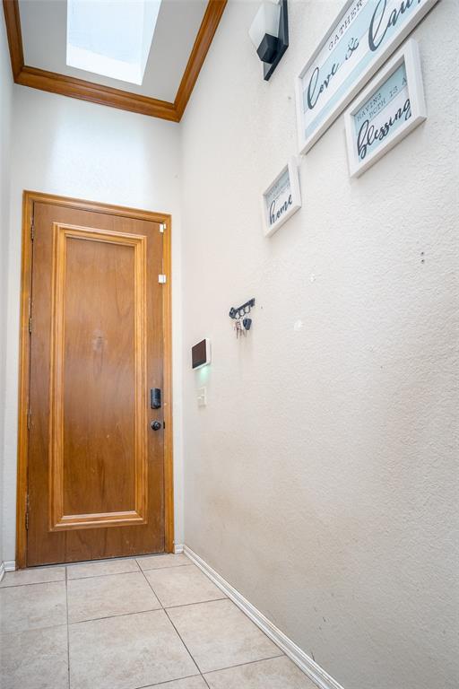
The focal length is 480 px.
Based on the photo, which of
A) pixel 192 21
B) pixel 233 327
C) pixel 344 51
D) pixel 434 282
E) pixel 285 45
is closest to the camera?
pixel 434 282

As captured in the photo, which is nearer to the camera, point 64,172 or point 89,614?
point 89,614

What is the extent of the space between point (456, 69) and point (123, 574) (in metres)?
2.70

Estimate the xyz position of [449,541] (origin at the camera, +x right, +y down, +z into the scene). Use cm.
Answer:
(49, 43, 107)

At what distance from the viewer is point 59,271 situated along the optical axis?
3109mm

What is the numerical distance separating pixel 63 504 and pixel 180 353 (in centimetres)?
120

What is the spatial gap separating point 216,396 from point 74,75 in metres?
2.34

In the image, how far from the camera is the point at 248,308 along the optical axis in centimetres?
222

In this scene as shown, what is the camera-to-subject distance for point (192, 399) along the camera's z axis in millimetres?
3064

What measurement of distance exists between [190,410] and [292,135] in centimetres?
181

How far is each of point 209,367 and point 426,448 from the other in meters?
1.71

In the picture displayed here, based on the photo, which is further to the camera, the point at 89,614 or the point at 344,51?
the point at 89,614

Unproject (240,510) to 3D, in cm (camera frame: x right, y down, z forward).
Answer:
(5, 77, 224)

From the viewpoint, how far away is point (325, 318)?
160cm

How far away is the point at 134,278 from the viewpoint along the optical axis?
10.8 ft

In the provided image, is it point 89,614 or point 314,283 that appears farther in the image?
point 89,614

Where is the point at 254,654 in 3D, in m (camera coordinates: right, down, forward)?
(0.09, 1.12, 1.75)

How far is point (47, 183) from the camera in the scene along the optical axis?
3.17 meters

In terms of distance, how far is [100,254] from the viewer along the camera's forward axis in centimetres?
324

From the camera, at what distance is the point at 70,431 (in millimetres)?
2998

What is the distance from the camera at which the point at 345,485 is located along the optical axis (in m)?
1.45

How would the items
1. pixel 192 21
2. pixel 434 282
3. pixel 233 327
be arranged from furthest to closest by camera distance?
pixel 192 21 > pixel 233 327 > pixel 434 282

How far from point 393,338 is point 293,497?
773 mm
